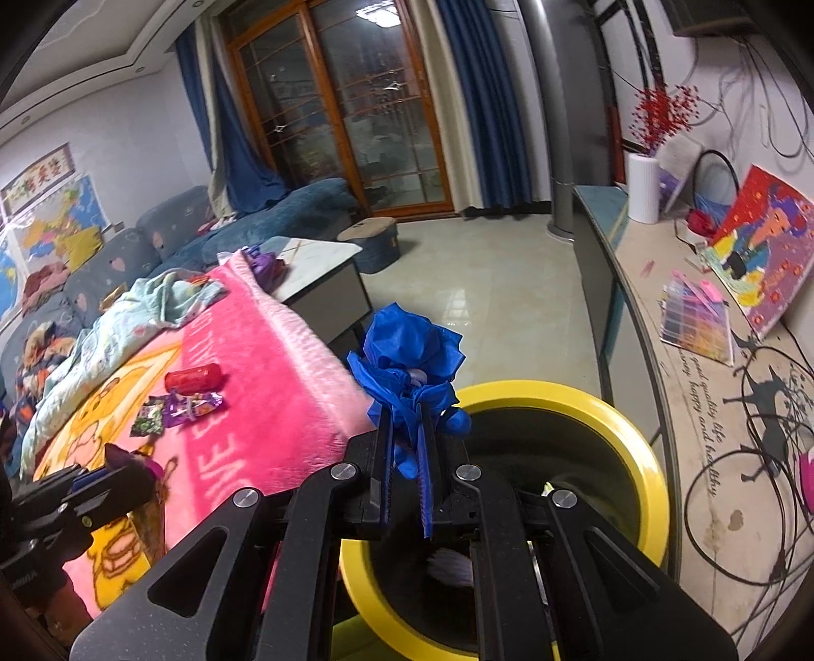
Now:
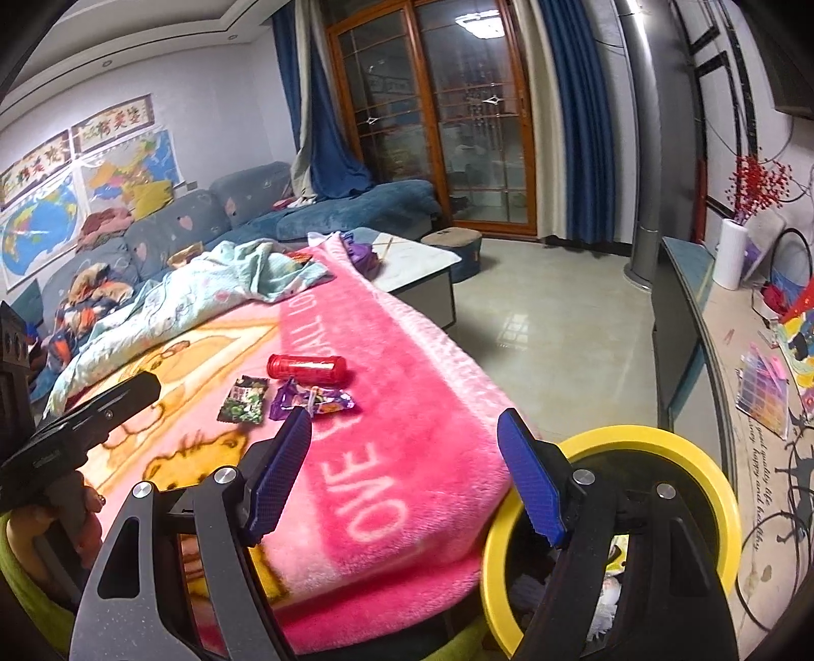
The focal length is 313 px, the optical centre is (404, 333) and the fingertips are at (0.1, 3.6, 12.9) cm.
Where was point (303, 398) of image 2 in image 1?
[182, 404]
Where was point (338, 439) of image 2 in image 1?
[210, 435]
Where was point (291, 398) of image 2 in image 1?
[176, 407]
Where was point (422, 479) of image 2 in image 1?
[264, 459]
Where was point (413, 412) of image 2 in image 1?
[266, 400]
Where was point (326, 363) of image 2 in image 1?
[202, 371]
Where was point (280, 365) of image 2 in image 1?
[172, 381]
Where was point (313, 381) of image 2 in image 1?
[196, 389]
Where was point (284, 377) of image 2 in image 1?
[176, 390]
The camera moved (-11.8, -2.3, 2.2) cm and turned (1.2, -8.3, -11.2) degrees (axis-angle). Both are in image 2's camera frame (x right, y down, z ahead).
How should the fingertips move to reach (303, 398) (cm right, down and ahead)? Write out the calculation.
Match in image 1: (182, 404)
Lens distortion: too large to triangulate
Estimated depth ≈ 29.2 cm
Right of the camera ≈ -10.0 cm
Down from the camera ≈ 6.3 cm
From the fingertips = (right, down, depth) − fingertips = (-10.0, 6.3, 29.2) − (0.1, 3.6, 12.9) = (-10.1, 2.7, 16.3) cm
Between the fingers? no
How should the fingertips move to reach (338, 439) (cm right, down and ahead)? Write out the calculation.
Match in image 1: (210, 435)
Lens distortion: too large to triangulate
Estimated depth ≈ 27.3 cm
Right of the camera ≈ -6.1 cm
Down from the camera ≈ 9.8 cm
From the fingertips = (right, down, depth) − fingertips = (-6.1, 9.8, 27.3) − (0.1, 3.6, 12.9) = (-6.2, 6.2, 14.4) cm
Between the fingers? no
